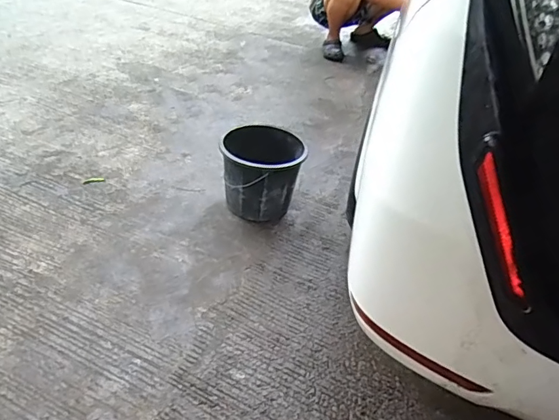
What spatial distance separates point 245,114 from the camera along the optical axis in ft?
6.73

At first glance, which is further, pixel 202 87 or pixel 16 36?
pixel 16 36

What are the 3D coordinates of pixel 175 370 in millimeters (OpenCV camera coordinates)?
(-234, 359, 1032)

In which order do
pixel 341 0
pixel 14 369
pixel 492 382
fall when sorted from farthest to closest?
pixel 341 0 → pixel 14 369 → pixel 492 382

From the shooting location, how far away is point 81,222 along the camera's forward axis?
4.572ft

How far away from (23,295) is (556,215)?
1155 mm

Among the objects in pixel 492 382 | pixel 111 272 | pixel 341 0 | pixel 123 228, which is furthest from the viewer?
pixel 341 0

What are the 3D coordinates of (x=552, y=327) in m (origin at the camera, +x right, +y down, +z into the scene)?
(0.301, 0.129, 0.522)

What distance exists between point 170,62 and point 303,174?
1.14 metres

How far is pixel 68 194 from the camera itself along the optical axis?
1.48 meters

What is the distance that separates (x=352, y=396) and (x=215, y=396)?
309mm

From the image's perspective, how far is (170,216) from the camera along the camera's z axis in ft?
4.77

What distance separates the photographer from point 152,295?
119.4 cm

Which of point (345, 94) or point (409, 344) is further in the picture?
point (345, 94)

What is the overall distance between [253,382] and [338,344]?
0.799ft

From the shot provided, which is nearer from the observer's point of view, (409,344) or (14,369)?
(409,344)

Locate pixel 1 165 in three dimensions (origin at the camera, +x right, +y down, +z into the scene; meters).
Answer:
(-0.966, -0.156, 1.582)

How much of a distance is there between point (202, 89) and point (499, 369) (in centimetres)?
188.4

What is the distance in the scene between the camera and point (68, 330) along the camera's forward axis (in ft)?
3.55

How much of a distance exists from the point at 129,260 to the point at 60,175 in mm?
486

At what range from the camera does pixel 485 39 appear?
449 millimetres

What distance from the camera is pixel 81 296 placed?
1.17 meters

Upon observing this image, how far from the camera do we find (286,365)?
109.1 cm
